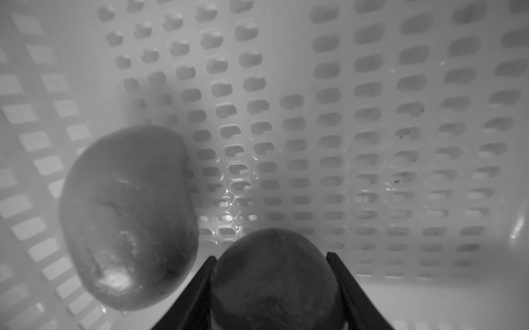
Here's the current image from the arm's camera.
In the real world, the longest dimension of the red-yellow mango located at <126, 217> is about 0.073 m.
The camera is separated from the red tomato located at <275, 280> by 0.064 m.
